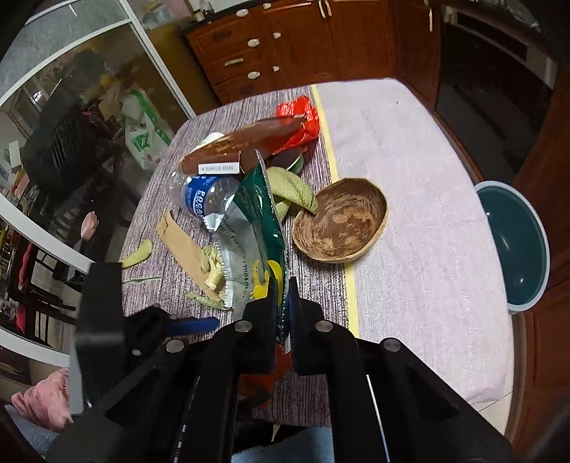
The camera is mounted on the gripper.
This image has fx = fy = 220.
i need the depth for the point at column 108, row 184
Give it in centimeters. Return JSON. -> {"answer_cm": 66.3}
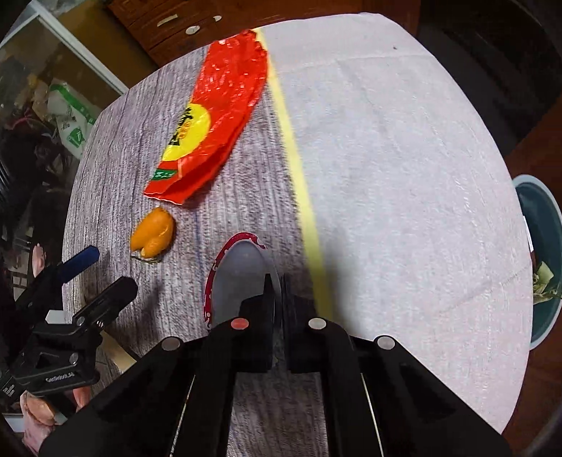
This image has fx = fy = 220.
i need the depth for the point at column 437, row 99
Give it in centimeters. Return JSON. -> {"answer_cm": 14.4}
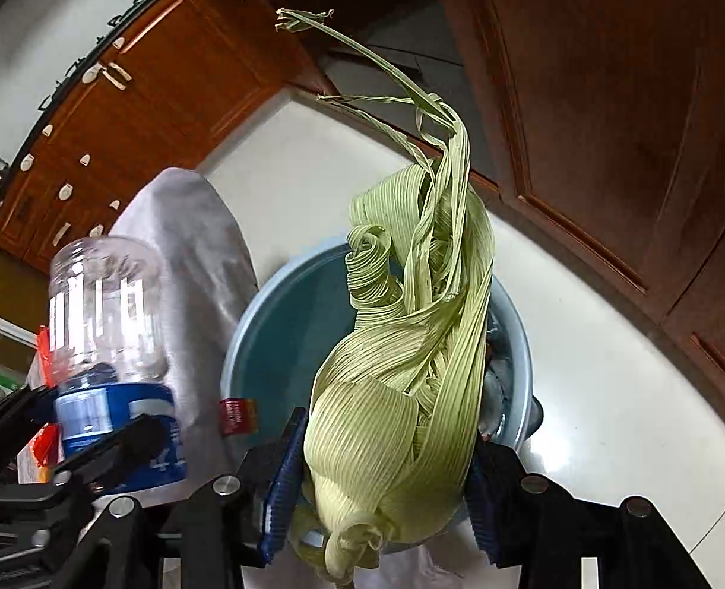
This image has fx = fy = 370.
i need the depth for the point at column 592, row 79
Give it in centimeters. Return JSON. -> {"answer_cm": 24.7}
